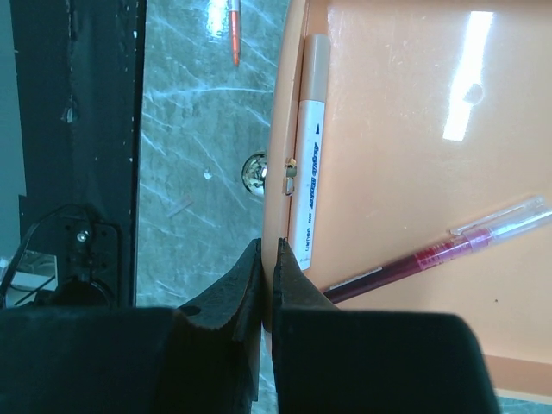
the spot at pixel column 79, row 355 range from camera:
31 millimeters
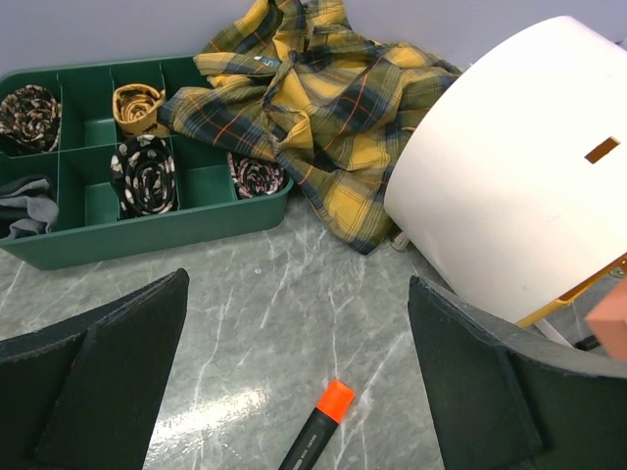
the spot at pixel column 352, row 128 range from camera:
433 millimeters
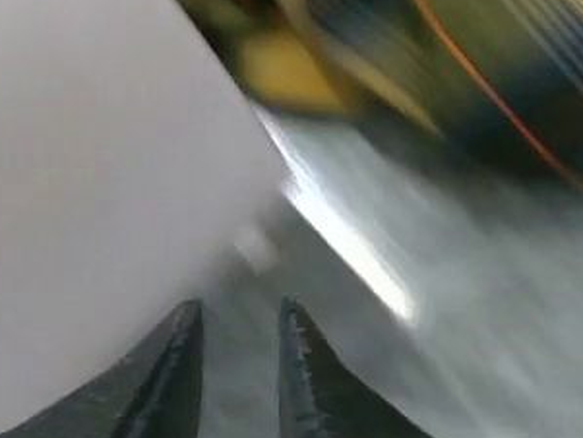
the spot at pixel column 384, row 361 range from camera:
307 millimeters
